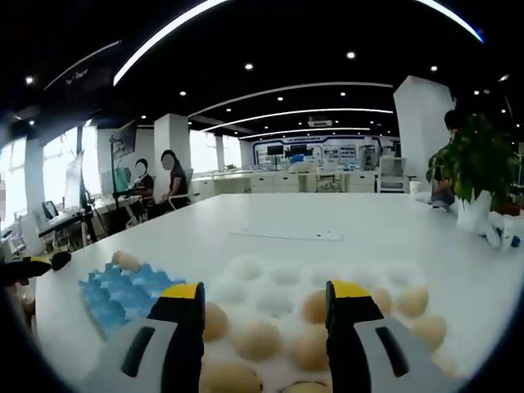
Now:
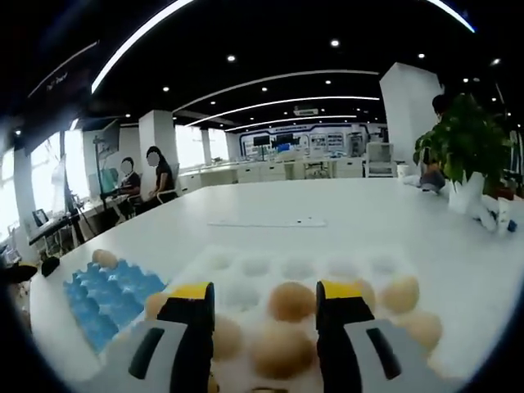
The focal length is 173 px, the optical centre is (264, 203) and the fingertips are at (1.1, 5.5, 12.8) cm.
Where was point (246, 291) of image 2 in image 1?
[273, 298]
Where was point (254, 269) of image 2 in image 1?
[279, 278]
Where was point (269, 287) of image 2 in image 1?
[294, 294]
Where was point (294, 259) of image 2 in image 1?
[314, 270]
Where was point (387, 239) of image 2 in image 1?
[399, 254]
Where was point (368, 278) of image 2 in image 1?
[384, 288]
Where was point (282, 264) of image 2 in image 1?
[303, 274]
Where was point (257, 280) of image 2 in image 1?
[281, 288]
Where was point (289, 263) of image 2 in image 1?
[309, 273]
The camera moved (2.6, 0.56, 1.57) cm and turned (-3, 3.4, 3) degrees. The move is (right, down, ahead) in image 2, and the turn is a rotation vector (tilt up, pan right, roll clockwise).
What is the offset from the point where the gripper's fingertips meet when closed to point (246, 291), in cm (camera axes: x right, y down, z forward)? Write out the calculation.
In image 1: (273, 298)
Lens distortion: too large to triangulate
Depth ≈ 16.3 cm
Right of the camera ≈ -1.9 cm
Down from the camera ≈ 9.2 cm
Offset = (right, down, depth) - fingertips = (-1.9, 9.2, 16.3) - (1.1, 5.5, 12.8) = (-3.0, 3.7, 3.5) cm
Between the fingers? no
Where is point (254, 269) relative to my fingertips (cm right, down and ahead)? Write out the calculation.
In image 1: (279, 278)
Lens distortion: too large to triangulate
Depth ≈ 20.1 cm
Right of the camera ≈ -1.3 cm
Down from the camera ≈ 8.2 cm
Offset = (right, down, depth) - fingertips = (-1.3, 8.2, 20.1) - (1.1, 5.5, 12.8) = (-2.4, 2.7, 7.3) cm
Between the fingers? no
